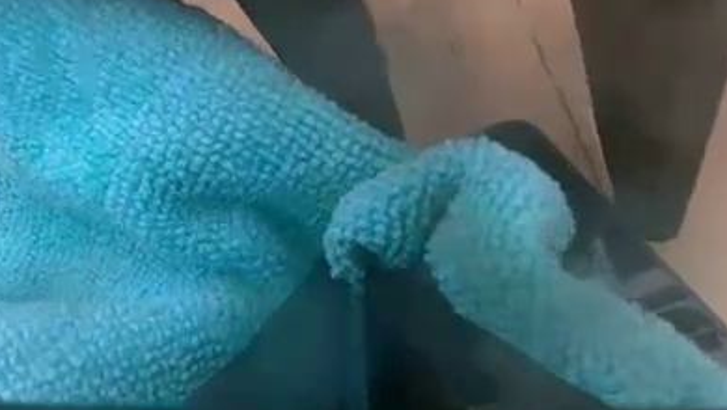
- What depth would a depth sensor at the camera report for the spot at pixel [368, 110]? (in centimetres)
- 10.7 centimeters
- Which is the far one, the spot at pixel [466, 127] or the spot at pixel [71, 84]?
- the spot at pixel [466, 127]
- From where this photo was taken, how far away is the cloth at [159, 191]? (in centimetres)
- 9.9 centimeters
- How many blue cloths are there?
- Just one
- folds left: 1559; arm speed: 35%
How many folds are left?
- There are 1559 folds left.
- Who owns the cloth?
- The photo doesn't show who owns it, so I can't tell.
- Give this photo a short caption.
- Twisted turquoise terry cloth over a dark surface
